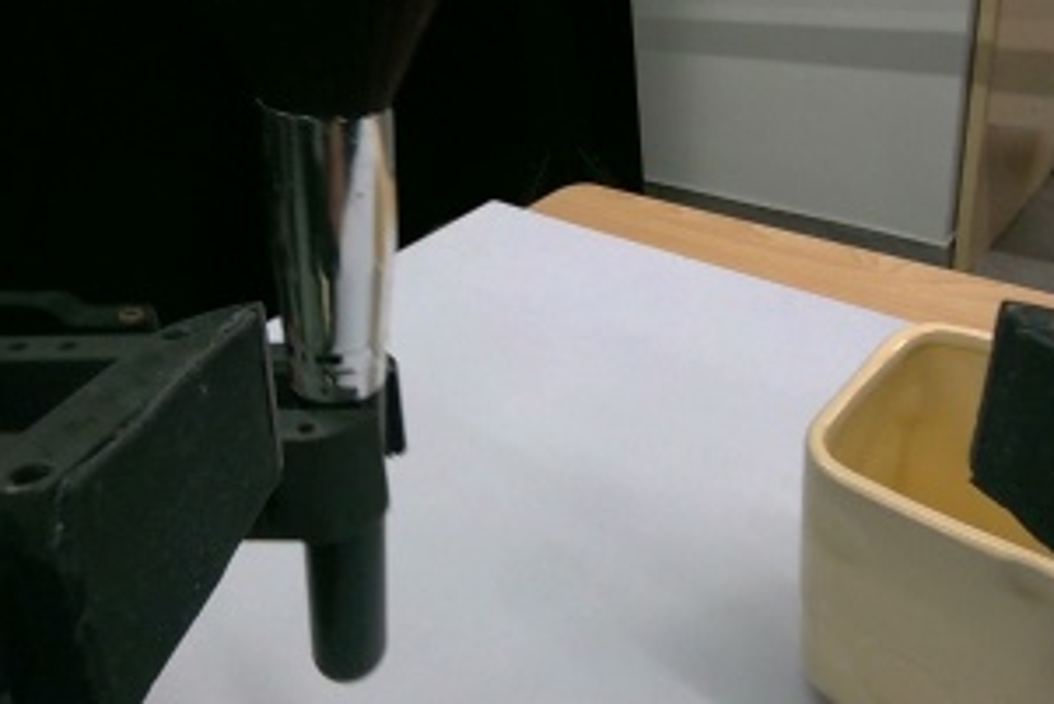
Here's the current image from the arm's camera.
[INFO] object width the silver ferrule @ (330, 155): 1.8 centimetres
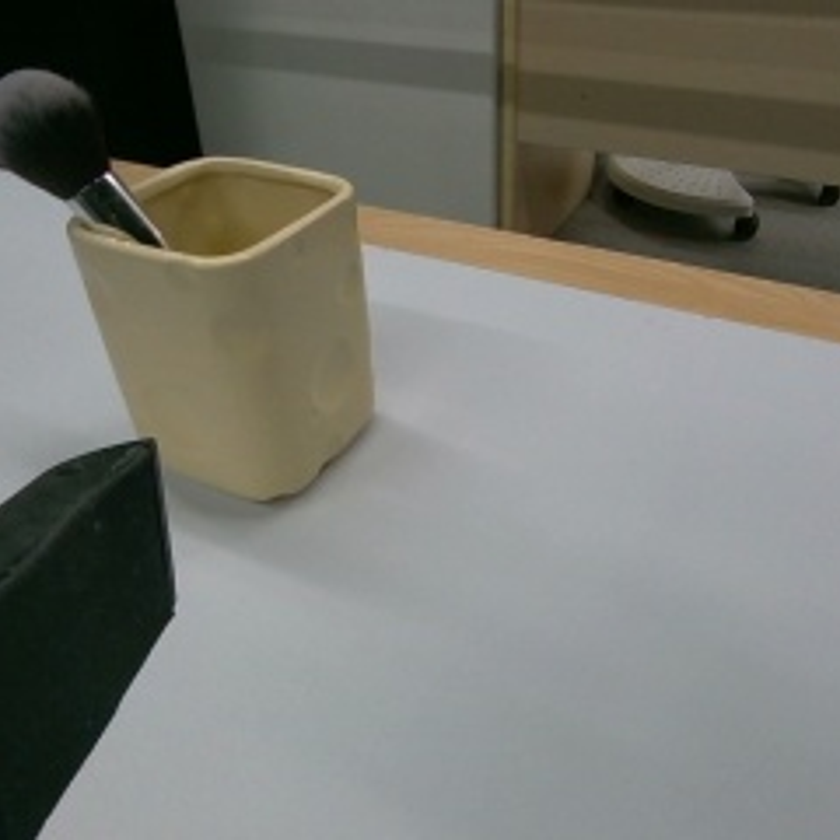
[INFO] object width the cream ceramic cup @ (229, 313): 9.7 centimetres
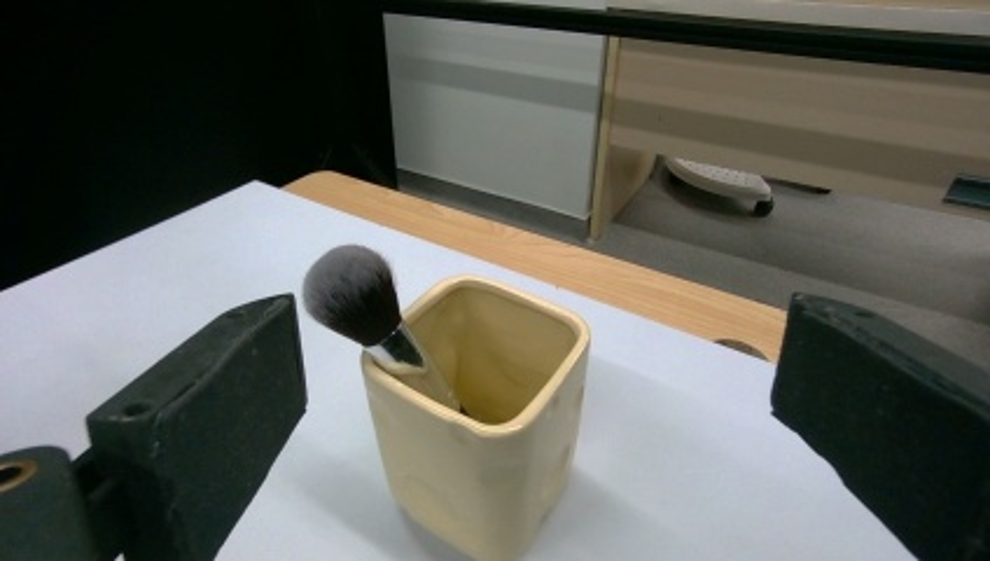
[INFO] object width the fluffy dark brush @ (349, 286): 3.8 centimetres
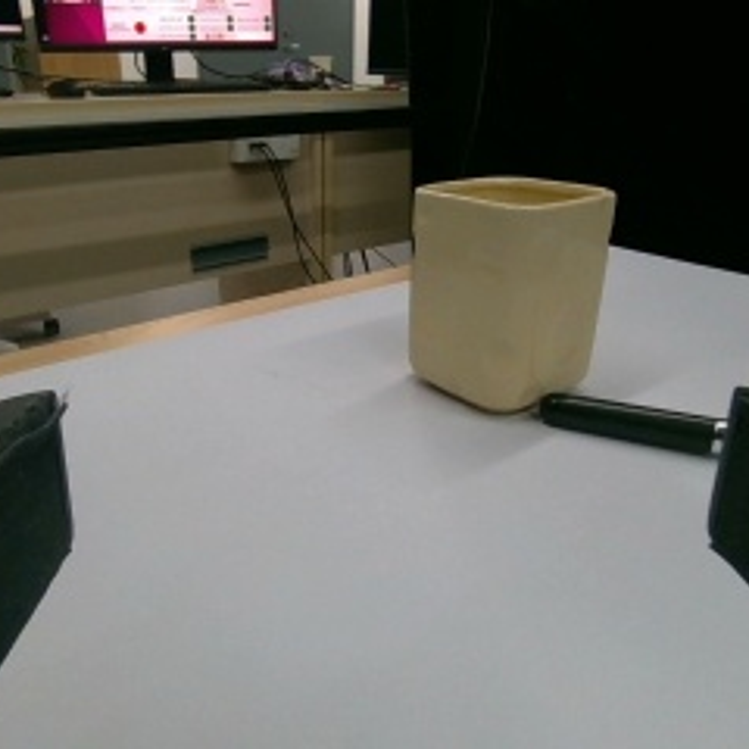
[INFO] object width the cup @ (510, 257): 9.8 centimetres
